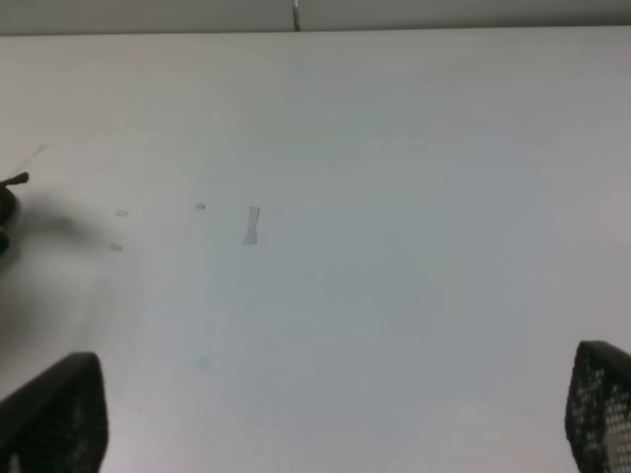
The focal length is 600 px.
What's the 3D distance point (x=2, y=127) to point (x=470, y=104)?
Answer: 18.1 in
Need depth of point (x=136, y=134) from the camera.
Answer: 22.9 in
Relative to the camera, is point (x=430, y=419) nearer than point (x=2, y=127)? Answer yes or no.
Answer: yes
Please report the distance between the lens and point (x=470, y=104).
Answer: 23.4 in
